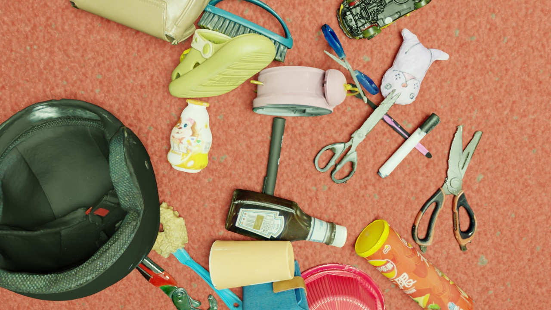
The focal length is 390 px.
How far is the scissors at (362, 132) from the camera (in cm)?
62.4
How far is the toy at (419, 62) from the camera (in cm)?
61.2
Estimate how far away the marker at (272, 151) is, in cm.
64.0
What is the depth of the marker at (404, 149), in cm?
63.8
